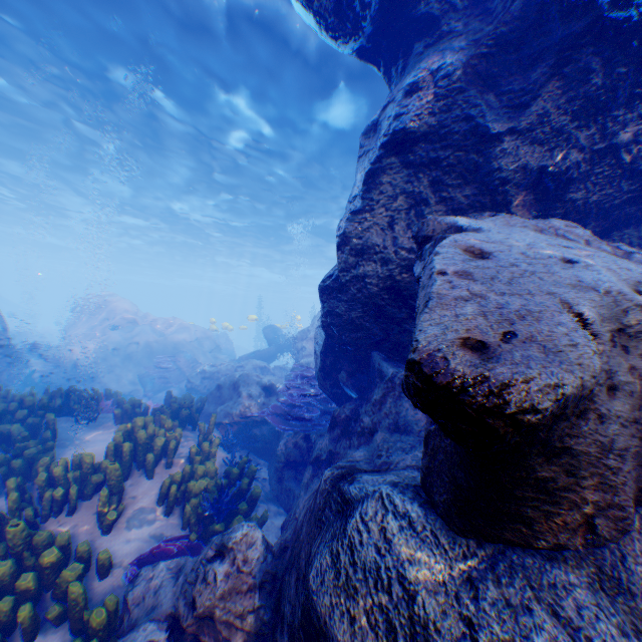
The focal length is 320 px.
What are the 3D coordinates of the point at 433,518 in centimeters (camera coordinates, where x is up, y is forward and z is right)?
(-109, 177, 62)

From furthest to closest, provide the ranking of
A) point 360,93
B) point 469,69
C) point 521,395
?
point 360,93, point 469,69, point 521,395

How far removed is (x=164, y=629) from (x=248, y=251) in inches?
1396

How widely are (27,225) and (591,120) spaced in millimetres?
45994

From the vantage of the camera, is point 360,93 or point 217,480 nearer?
point 217,480

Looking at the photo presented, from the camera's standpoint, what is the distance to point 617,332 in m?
1.82

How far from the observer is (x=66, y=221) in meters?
30.8

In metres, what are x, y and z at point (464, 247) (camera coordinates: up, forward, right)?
(0.47, 2.04, 0.92)

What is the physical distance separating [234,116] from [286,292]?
5621 centimetres

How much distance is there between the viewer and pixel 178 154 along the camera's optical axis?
16.7 m

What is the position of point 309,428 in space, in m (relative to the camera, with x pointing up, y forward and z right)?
(-2.28, 6.80, -0.24)

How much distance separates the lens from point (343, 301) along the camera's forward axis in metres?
4.74

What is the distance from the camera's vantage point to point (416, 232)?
9.98ft

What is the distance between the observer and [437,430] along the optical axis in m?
2.03

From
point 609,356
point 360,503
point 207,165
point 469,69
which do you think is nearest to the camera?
point 609,356

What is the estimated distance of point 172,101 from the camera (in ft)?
41.8

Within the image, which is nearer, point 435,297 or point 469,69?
point 435,297

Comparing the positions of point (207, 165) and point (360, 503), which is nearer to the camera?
point (360, 503)

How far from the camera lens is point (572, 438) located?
1.40 m

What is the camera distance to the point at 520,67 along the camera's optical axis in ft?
11.2

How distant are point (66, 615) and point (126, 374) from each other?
1464 centimetres

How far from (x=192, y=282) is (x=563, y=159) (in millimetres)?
70845

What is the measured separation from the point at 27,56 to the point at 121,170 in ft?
26.5
